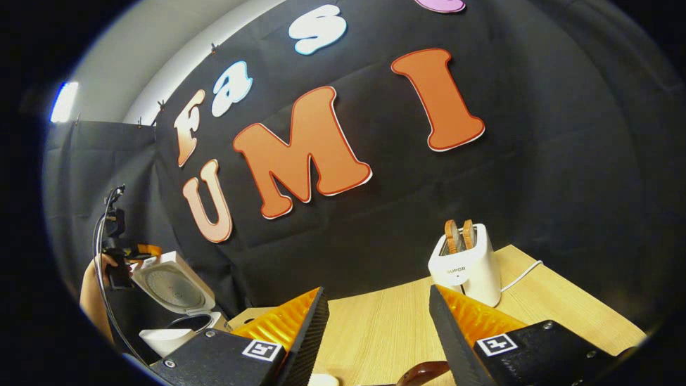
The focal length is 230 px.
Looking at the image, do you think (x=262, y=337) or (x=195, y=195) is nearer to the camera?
(x=262, y=337)

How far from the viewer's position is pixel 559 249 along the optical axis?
406 mm

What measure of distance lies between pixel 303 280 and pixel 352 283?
0.157m

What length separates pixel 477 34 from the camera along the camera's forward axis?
0.388m

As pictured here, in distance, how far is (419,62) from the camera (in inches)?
17.97

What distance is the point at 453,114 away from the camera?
46.5 centimetres

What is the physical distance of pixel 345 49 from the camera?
50.4 cm

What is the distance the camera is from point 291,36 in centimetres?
55.6

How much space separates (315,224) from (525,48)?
0.814 metres

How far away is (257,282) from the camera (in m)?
0.708

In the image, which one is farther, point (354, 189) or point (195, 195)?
point (195, 195)

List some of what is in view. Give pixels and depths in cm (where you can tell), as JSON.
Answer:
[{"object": "toaster", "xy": [468, 269], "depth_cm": 32.7}, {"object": "wooden spoon", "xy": [412, 382]}, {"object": "rice cooker", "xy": [175, 286]}]

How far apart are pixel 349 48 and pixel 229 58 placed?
53.5cm

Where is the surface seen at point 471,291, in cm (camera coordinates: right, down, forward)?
(22.8, 20.7, 32.7)

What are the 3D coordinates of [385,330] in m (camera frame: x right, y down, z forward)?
(0.081, 0.343, 0.403)

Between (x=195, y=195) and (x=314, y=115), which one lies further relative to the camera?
(x=195, y=195)

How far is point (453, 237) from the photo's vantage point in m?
0.408

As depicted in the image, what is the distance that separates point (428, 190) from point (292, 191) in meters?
0.351
